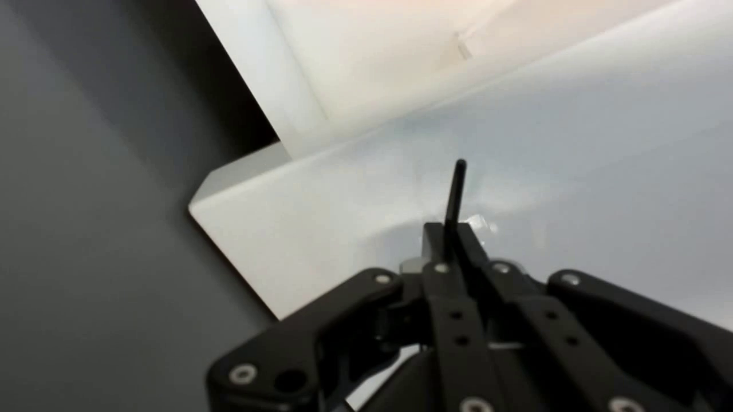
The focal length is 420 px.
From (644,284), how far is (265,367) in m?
0.251

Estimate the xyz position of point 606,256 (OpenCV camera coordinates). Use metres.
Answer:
(0.135, 0.028, 0.240)

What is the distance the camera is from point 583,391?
2.86 inches

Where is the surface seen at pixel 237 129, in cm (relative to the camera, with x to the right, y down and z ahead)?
(-9.0, -5.4, 29.0)

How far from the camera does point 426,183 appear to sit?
0.210m

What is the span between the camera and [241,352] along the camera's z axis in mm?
91

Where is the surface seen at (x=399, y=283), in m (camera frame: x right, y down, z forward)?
(0.009, 0.022, 0.122)

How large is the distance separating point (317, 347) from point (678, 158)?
0.668 feet

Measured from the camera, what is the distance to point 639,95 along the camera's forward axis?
0.608 ft

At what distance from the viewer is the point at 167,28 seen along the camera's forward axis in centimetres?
24.9

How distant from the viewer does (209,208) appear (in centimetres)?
21.8

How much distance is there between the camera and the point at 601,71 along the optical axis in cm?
17.9

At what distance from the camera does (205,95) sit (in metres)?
0.272

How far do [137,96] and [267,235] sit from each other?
9.7 centimetres

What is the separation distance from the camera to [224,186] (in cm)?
21.7

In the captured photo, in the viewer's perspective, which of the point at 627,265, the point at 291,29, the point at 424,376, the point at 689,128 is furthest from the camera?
the point at 291,29

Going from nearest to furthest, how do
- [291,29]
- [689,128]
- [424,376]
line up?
1. [424,376]
2. [689,128]
3. [291,29]

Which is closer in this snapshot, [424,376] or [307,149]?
[424,376]

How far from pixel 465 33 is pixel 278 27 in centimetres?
13.5

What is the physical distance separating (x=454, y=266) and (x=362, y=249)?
0.351 feet

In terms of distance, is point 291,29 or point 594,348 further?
point 291,29

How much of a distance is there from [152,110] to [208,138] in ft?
0.133

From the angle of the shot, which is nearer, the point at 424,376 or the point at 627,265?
the point at 424,376
